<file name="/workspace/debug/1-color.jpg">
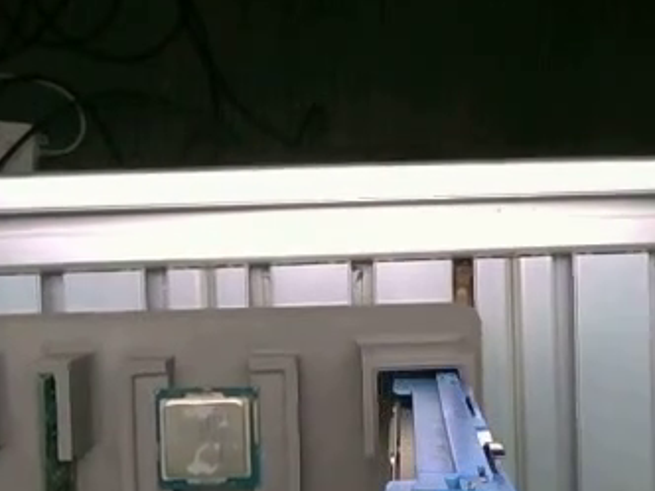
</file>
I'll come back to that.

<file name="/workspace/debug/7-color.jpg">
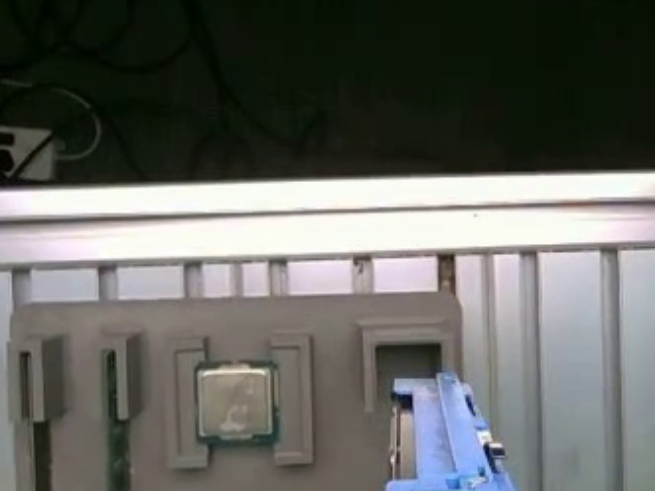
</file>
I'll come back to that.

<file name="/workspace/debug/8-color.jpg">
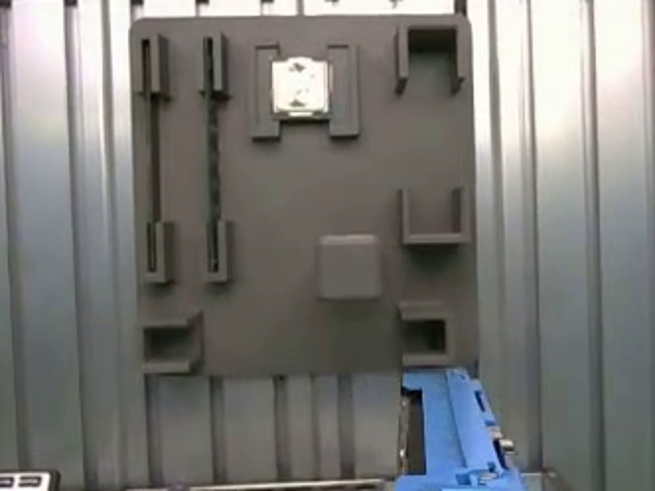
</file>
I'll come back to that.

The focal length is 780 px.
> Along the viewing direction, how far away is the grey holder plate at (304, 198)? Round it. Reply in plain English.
The grey holder plate at (304, 198) sits about 47 centimetres away.
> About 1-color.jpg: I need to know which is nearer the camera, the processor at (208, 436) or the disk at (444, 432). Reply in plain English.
The disk is in front.
